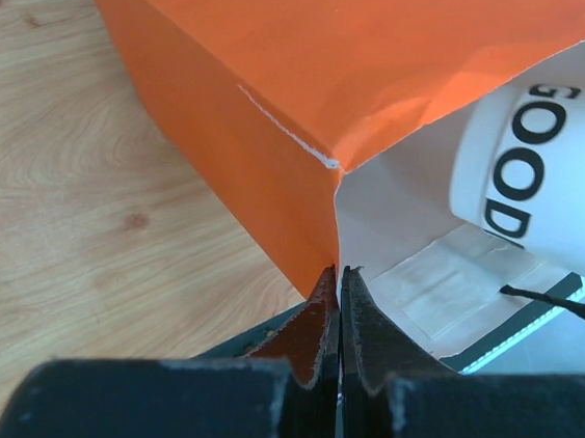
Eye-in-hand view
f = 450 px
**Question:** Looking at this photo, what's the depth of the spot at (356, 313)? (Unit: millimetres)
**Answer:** 99 mm

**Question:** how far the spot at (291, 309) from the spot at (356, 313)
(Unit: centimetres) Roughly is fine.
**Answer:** 30 cm

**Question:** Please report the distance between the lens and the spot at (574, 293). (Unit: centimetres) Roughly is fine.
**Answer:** 51 cm

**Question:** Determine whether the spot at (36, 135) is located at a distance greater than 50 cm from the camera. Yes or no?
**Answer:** no

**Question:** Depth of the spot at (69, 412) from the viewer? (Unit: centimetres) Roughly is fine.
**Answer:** 3 cm

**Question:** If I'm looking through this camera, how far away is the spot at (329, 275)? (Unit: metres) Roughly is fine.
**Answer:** 0.13 m

